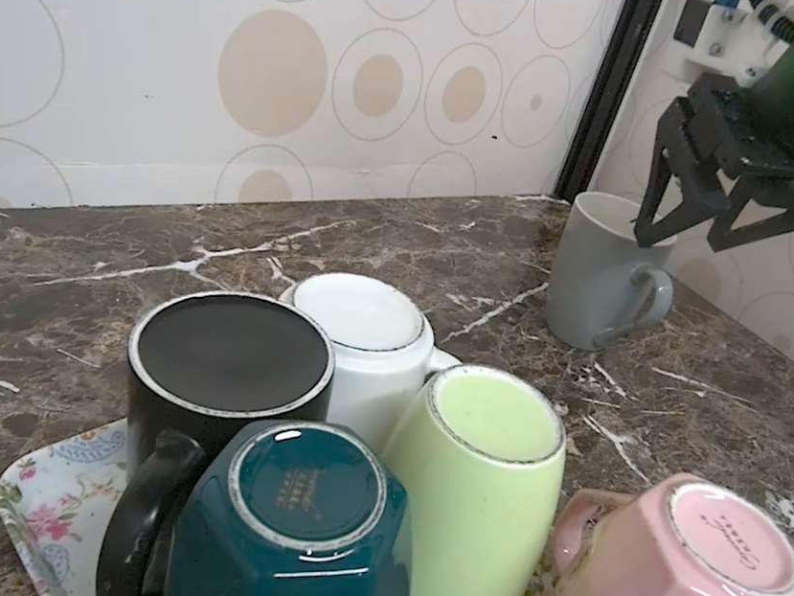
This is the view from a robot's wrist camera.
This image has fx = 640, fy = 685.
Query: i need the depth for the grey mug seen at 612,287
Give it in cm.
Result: 48.6 cm
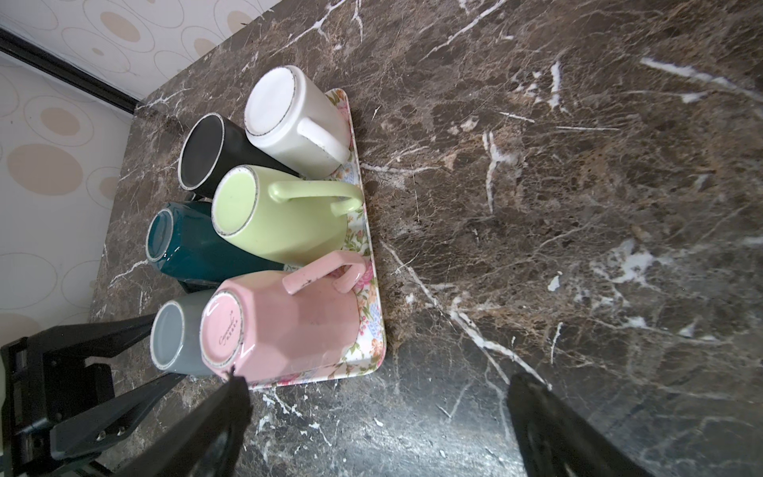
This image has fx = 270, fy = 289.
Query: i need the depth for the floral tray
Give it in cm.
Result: 24.7 cm
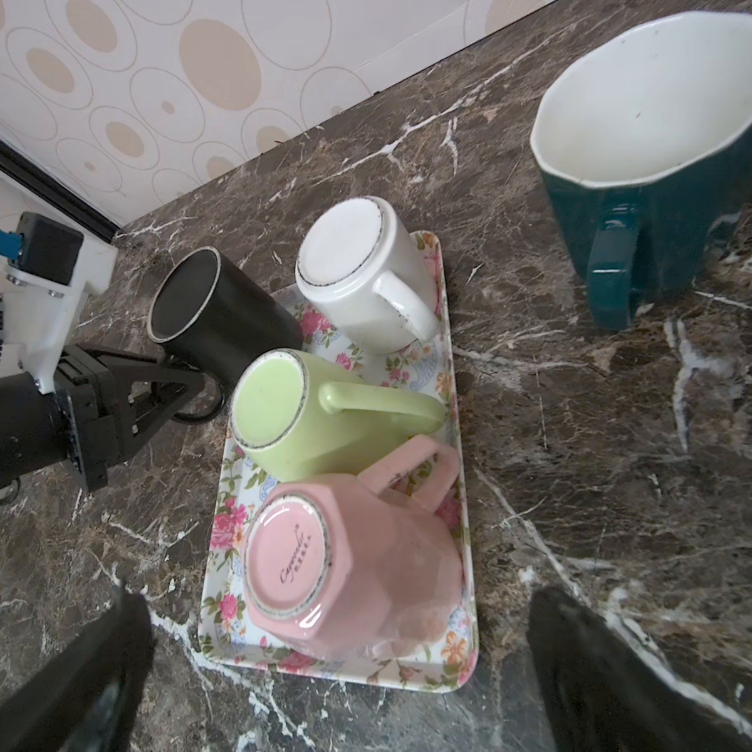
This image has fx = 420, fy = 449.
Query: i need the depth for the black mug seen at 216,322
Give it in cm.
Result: 30.7 cm
